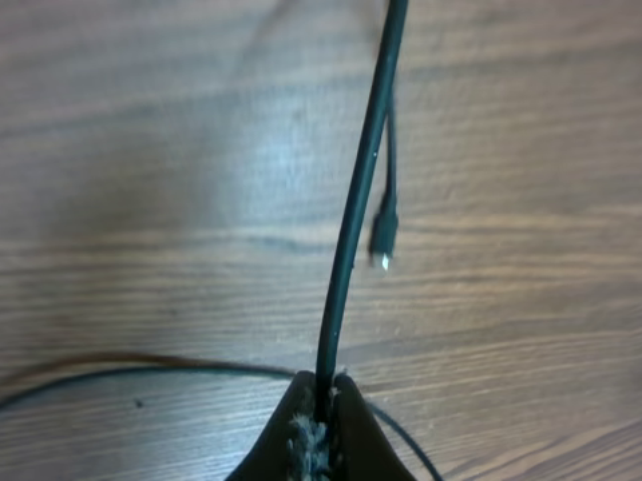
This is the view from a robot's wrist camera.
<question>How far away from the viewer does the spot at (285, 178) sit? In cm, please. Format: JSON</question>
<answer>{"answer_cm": 23.3}</answer>
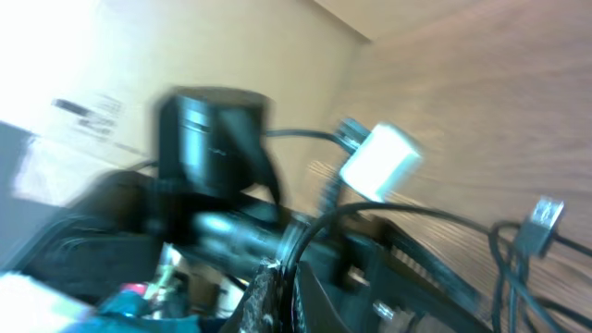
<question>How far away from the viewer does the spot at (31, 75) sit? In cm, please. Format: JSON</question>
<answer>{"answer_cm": 65.0}</answer>
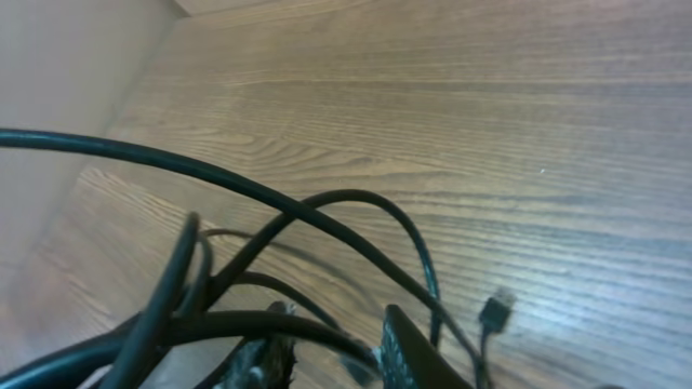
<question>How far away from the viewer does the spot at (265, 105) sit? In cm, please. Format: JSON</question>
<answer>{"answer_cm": 47.6}</answer>
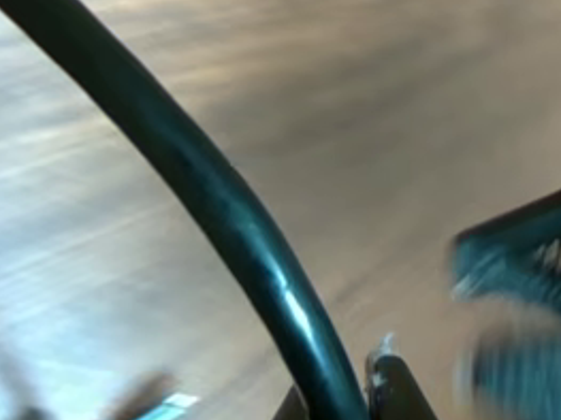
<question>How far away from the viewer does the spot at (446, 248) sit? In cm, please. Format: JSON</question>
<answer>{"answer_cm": 41.3}</answer>
